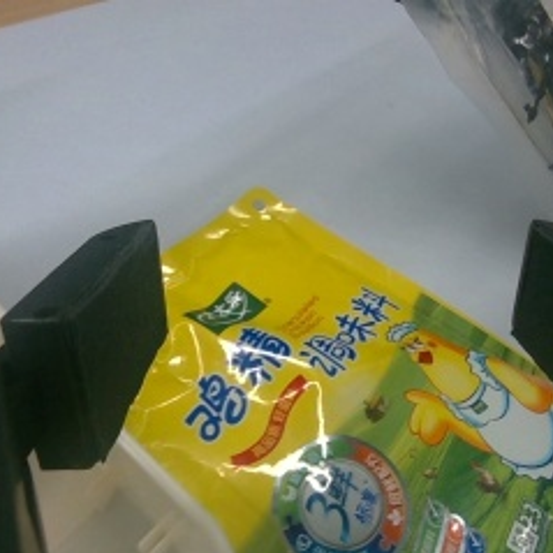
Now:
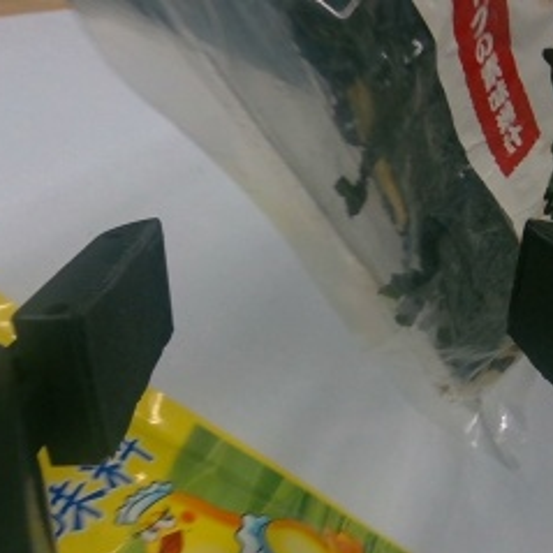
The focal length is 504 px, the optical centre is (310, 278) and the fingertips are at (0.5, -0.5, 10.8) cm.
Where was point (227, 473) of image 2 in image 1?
[449, 326]
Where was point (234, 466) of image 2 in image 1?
[453, 322]
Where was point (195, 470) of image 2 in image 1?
[427, 321]
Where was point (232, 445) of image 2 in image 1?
[448, 309]
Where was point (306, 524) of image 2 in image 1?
[510, 363]
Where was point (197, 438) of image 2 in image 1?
[423, 302]
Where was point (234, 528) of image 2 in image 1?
[464, 356]
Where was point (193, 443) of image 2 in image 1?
[420, 304]
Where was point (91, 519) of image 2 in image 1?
[370, 336]
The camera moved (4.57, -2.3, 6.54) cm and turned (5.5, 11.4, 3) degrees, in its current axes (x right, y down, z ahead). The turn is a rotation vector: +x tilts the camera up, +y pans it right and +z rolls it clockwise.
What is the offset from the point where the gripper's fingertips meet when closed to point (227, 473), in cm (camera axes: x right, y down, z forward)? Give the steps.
In image 1: (449, 326)
Lens distortion: small
Corrected for the turn = (449, 326) rotated by (-5.5, -11.4, -3) degrees = (350, 368)
Shift in x = 350 − 227 = 123 px
Pixels from centre = 350 − 310 = 40 px
Depth = (focal length × move right − pixels from centre × move ahead) ÷ shift = (504 × 4.57 − 40 × 6.54) ÷ 123 = (2303.28 − 261.6) ÷ 123 = 2041.68 ÷ 123 = 16.6 cm
Right of the camera = (x − centre x) × depth ÷ focal length = (227 − 310) × 16.6 ÷ 504 = -2.7 cm
Down from the camera = (y − centre y) × depth ÷ focal length = (473 − 278) × 16.6 ÷ 504 = 6.4 cm
Offset = (right, down, depth) − fingertips = (-2.7, 6.4, 16.6) − (0.5, -0.5, 10.8) = (-3.2, 6.9, 5.8) cm
Between the fingers? no
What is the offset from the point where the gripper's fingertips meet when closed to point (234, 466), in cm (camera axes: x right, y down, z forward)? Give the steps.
In image 1: (453, 322)
Lens distortion: small
Corrected for the turn = (453, 322) rotated by (-5.5, -11.4, -3) degrees = (353, 364)
Shift in x = 353 − 234 = 119 px
Pixels from centre = 353 − 310 = 43 px
Depth = (focal length × move right − pixels from centre × move ahead) ÷ shift = (504 × 4.57 − 43 × 6.54) ÷ 119 = (2303.28 − 281.22) ÷ 119 = 2022.06 ÷ 119 = 17.0 cm
Right of the camera = (x − centre x) × depth ÷ focal length = (234 − 310) × 17.0 ÷ 504 = -2.6 cm
Down from the camera = (y − centre y) × depth ÷ focal length = (466 − 278) × 17.0 ÷ 504 = 6.3 cm
Offset = (right, down, depth) − fingertips = (-2.6, 6.3, 17.0) − (0.5, -0.5, 10.8) = (-3.1, 6.8, 6.2) cm
Between the fingers? no
